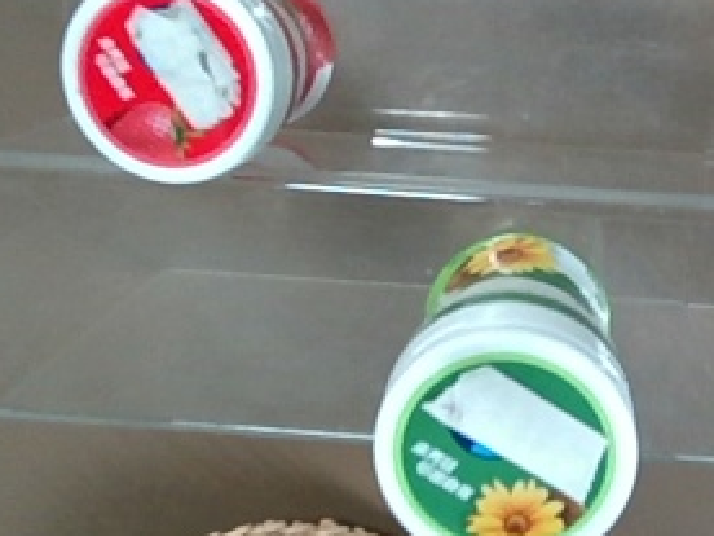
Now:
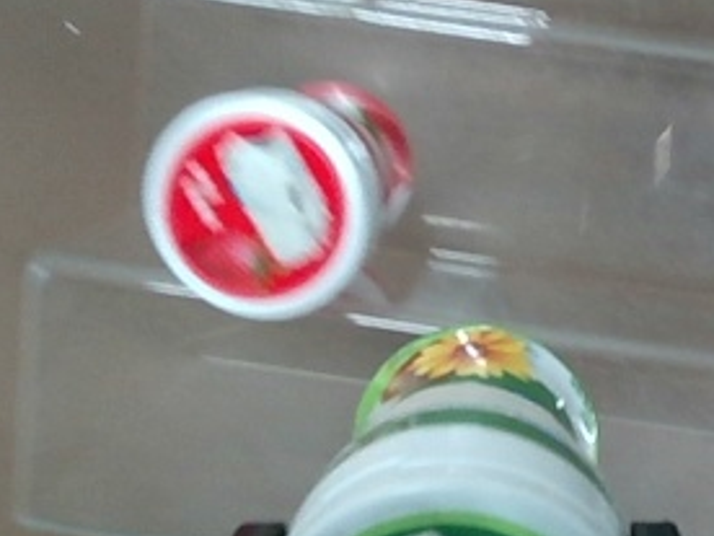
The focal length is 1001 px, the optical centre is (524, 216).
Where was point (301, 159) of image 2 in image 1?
[205, 24]
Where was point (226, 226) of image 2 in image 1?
[139, 95]
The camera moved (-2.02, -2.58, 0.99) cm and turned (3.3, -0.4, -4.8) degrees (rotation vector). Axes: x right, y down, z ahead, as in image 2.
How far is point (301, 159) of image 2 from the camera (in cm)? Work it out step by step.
In image 1: (205, 24)
Lens distortion: small
Without the rotation = (205, 24) rotated by (-3.3, 0.4, 4.8) degrees = (230, 58)
Shift in y = 58 - 159 = -101 px
Pixels from centre = 58 - 216 = -158 px
Depth = (focal length * move down - pixels from centre * move ahead) / shift = (1001 * (-2.58) - (-158) * 0.99) / (-101) = (-2582.58 - (-156.42)) / (-101) = -2426.16 / (-101) = 24.0 cm
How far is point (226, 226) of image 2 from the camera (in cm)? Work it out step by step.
In image 1: (139, 95)
Lens distortion: small
Without the rotation = (139, 95) rotated by (-3.3, 0.4, 4.8) degrees = (158, 122)
Shift in y = 122 - 226 = -104 px
Pixels from centre = 122 - 216 = -94 px
Depth = (focal length * move down - pixels from centre * move ahead) / shift = (1001 * (-2.58) - (-94) * 0.99) / (-104) = (-2582.58 - (-93.06)) / (-104) = -2489.52 / (-104) = 23.9 cm
